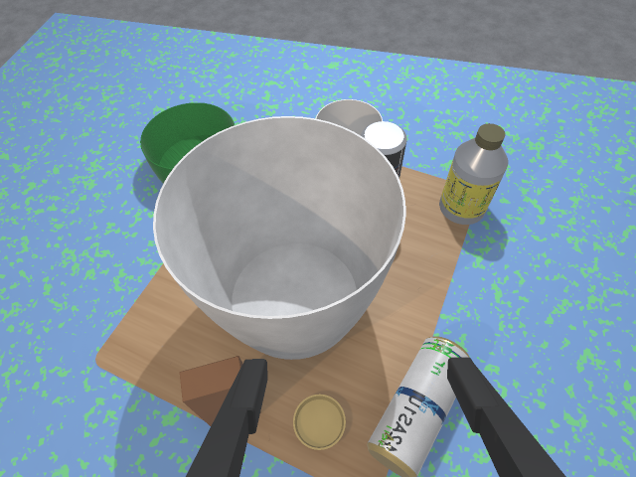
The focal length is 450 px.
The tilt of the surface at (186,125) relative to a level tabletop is 83 degrees.
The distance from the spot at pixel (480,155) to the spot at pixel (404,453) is 33 centimeters.
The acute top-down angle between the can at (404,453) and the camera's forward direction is 36 degrees.
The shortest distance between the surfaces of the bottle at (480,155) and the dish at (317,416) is 29 centimeters.
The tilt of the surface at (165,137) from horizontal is 83 degrees.
